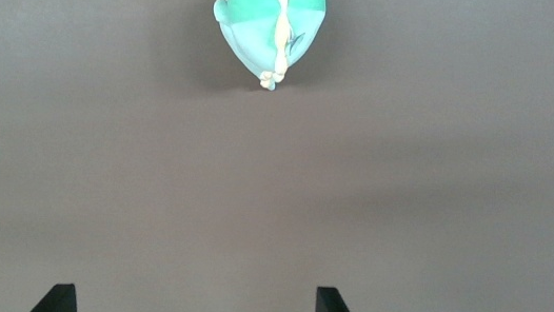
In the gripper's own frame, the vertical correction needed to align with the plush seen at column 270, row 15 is 0.16 m up.
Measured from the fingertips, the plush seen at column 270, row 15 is 0.30 m away.
